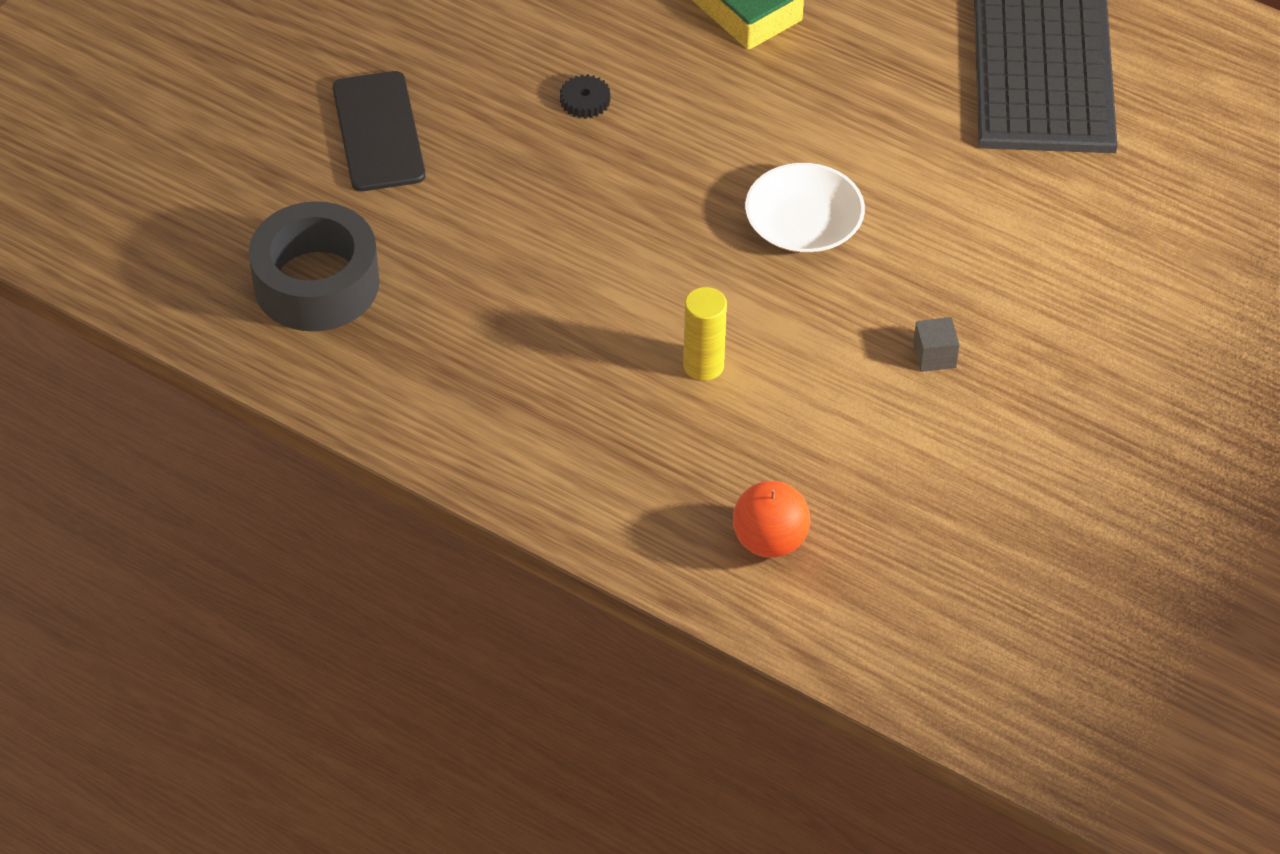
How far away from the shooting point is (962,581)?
8.338 feet

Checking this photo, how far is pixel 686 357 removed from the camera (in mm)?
2662

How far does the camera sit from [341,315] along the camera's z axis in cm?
270.0

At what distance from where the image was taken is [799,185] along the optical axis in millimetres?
2808

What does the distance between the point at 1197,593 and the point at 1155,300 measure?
32.4 centimetres

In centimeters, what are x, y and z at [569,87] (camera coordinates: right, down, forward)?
(-6.8, -32.6, 288.0)

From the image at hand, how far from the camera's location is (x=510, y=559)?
2.58 metres

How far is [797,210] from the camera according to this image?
2.79m

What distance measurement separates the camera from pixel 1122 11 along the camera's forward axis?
116.69 inches

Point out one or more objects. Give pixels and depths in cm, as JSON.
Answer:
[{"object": "cube", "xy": [936, 344], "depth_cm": 265.9}, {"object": "gear", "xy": [585, 96], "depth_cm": 287.3}]

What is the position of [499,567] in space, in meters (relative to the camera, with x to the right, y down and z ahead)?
(-0.158, 0.158, 3.383)

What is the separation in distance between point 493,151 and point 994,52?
496 mm

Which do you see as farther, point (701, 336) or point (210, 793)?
point (210, 793)

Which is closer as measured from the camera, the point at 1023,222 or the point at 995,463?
the point at 995,463

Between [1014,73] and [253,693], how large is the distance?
1.08 meters

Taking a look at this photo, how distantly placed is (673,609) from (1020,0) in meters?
0.79

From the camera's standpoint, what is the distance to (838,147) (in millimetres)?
2849
